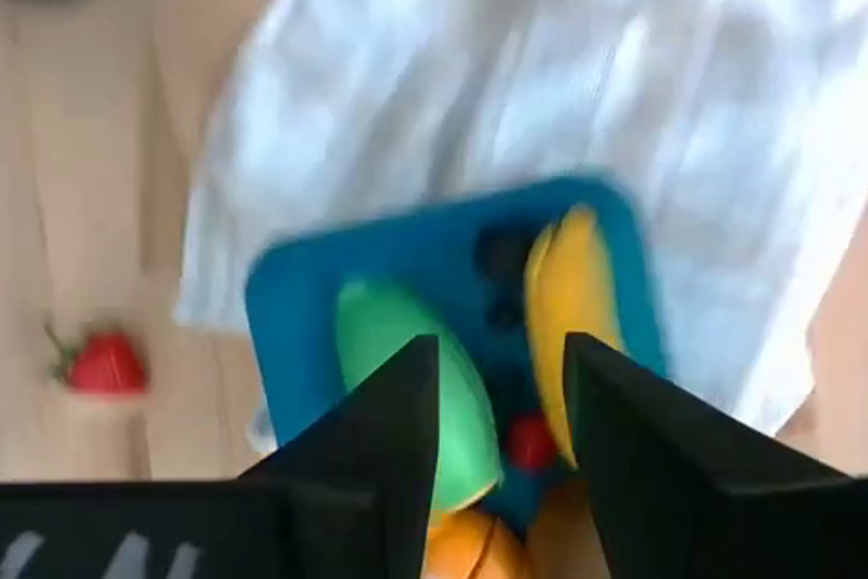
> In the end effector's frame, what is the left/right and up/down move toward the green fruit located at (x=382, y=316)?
3.7 cm left; 4.0 cm down.
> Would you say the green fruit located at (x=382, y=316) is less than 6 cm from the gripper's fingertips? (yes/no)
No.
